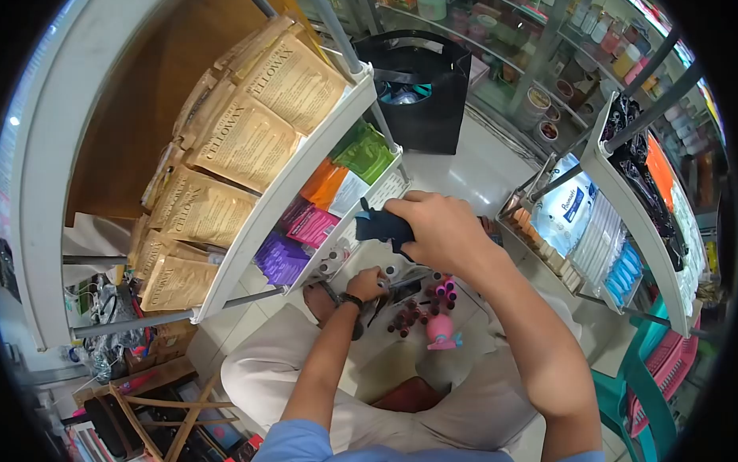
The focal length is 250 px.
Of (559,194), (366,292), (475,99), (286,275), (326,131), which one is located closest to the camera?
(326,131)

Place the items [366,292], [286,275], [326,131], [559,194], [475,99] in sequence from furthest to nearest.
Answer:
[475,99] → [366,292] → [286,275] → [559,194] → [326,131]

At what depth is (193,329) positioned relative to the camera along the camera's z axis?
38.04 inches

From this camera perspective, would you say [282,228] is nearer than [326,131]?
No

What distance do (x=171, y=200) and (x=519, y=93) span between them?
83.7cm

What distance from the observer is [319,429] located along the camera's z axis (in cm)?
23.4

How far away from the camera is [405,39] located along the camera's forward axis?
0.754 meters

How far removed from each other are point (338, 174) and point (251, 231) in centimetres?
20.8

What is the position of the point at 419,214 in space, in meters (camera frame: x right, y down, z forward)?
(0.052, -0.017, 0.247)

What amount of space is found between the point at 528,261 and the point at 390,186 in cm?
51.3

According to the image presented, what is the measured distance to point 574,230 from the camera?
0.335 metres

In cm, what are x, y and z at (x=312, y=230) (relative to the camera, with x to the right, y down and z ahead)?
(-11.9, 0.0, 50.3)

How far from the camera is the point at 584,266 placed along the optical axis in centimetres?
32.9

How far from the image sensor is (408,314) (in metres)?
0.708

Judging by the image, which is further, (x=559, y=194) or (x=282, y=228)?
(x=282, y=228)

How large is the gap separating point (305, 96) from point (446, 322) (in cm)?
67.4

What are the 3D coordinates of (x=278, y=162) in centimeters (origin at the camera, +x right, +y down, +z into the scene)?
(-9.7, -7.4, 24.3)

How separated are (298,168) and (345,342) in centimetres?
32.8

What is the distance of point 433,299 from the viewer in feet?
2.203

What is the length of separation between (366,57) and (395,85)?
0.112 m

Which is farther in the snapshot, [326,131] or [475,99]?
[475,99]

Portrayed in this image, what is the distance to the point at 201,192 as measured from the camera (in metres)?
0.208

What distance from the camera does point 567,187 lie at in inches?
13.60
